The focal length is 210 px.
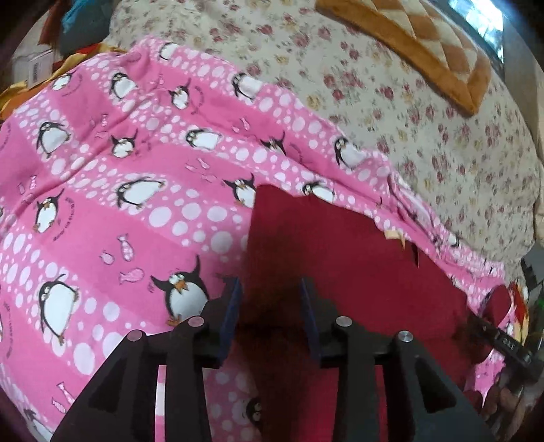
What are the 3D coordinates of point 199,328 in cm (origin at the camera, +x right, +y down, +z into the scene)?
(-2.8, 3.9, 7.1)

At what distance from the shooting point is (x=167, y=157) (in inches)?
8.90

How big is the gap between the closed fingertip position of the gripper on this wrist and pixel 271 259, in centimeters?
3.7

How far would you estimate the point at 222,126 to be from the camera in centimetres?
29.9

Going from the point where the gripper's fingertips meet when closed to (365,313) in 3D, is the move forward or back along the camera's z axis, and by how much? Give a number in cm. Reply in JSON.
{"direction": "forward", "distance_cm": 3.6}

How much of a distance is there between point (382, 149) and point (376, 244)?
0.583ft

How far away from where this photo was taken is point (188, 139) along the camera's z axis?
271 mm

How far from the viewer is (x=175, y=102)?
10.90 inches

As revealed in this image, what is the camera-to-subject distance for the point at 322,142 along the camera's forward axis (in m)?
0.285

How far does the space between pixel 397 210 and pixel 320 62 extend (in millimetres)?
296

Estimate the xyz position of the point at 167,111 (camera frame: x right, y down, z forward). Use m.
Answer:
(-0.163, -0.182, 0.260)

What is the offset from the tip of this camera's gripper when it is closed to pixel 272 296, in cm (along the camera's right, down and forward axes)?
(0.0, 1.4, 1.6)

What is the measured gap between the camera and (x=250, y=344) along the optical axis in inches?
5.15

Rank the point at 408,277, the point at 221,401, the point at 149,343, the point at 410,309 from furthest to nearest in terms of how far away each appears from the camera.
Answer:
the point at 408,277 → the point at 410,309 → the point at 221,401 → the point at 149,343

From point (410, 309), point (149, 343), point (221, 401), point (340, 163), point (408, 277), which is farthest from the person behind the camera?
point (340, 163)

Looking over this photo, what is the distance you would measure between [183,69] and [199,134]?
13.8 centimetres

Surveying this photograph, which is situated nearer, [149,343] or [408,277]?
[149,343]

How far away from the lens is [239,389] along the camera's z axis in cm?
10.9

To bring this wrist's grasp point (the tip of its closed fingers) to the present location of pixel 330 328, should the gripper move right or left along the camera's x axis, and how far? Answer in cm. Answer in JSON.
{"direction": "right", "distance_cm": 2.4}

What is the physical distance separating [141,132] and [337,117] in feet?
0.986

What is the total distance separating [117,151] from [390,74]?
45.8cm

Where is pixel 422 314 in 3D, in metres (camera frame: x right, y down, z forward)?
(0.189, 0.108, 0.195)

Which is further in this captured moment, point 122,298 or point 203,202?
point 203,202

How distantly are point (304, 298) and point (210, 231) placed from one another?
114 mm

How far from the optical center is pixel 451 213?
1.049 ft

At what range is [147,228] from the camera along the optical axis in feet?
0.520

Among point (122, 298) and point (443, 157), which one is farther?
point (443, 157)
